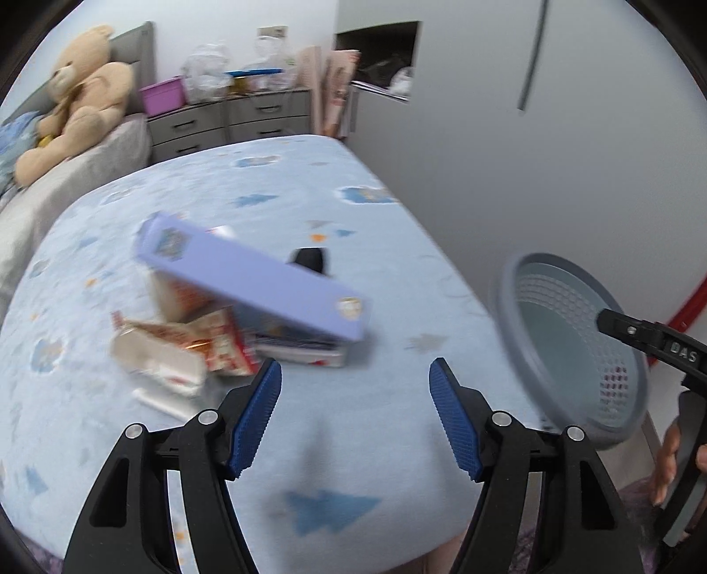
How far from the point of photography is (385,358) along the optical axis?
0.20m

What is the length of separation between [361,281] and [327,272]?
0.03m

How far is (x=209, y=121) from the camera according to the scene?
1.06 m

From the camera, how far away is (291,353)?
183 millimetres

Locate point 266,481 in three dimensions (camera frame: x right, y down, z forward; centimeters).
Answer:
(-5.5, 11.2, 13.5)

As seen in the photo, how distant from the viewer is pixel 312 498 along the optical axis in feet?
0.43

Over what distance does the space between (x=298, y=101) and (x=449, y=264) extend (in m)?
1.45

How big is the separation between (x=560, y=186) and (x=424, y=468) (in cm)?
58.1

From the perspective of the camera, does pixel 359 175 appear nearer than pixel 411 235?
No

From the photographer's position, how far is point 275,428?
16.0 cm

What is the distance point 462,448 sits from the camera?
0.243 ft

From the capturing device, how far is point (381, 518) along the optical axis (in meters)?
0.13

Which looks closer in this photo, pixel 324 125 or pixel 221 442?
pixel 221 442

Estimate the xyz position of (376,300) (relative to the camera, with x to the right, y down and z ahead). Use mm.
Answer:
(19, -1, 236)

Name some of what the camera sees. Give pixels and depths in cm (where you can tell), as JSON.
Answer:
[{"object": "large teddy bear", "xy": [75, 102]}, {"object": "light blue bed", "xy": [376, 424], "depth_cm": 16.8}, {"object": "white wardrobe", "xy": [553, 133], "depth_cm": 37.2}, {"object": "bin", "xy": [575, 345], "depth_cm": 32.7}, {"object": "long purple box", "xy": [252, 276], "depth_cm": 14.7}]

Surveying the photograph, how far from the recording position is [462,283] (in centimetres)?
26.1

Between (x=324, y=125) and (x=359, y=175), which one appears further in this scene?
(x=324, y=125)

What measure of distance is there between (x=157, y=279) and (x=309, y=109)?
1524 millimetres
